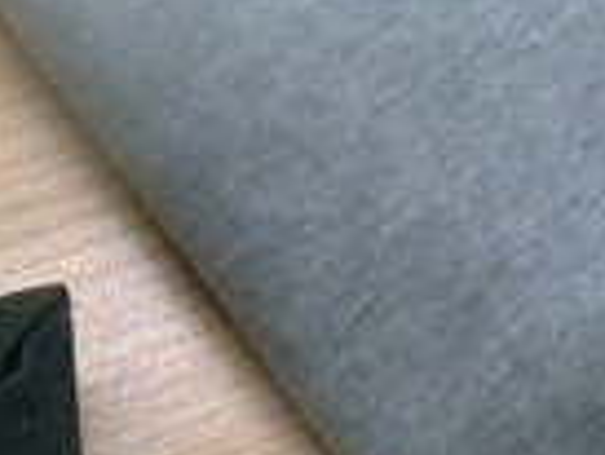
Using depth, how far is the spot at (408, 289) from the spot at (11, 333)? I'd say 3.9 centimeters.
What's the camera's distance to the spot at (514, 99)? Its depth is about 11.1 centimeters.
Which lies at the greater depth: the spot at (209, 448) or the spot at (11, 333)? My answer is the spot at (209, 448).
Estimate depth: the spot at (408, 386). Roughly 9.4 centimeters.
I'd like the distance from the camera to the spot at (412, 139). About 10.3 centimeters.
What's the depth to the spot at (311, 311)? 9.5 centimeters or so.
